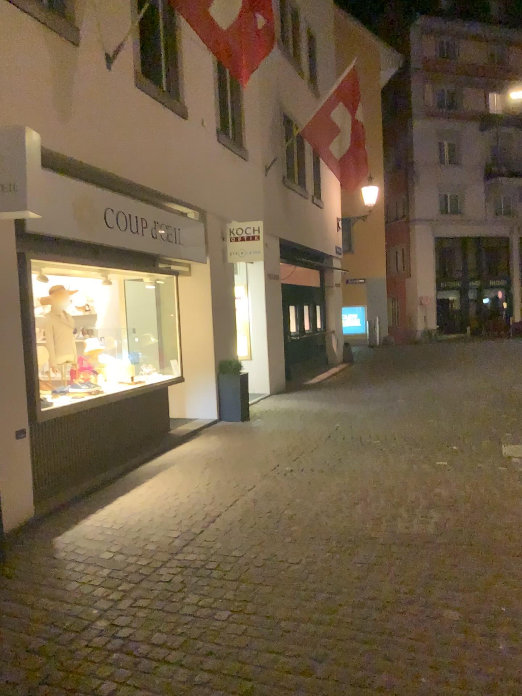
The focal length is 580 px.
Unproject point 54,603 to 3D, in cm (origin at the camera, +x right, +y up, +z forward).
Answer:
(-121, -155, 339)

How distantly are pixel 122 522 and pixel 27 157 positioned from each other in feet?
9.17

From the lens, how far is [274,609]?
3.12m

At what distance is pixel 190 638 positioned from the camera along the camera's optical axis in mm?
2926

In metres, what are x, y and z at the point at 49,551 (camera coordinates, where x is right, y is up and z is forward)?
(-1.48, -1.48, 4.04)

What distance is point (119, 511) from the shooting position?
15.6 ft

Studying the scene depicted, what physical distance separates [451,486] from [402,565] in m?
1.49

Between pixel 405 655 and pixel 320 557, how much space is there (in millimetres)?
1113

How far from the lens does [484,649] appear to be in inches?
102

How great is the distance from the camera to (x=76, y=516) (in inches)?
183

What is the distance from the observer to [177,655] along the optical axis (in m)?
2.80

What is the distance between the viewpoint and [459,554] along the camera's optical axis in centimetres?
357

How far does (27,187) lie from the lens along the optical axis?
4.00 meters

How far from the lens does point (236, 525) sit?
438 centimetres

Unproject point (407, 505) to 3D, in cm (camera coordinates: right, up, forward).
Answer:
(114, -128, 446)
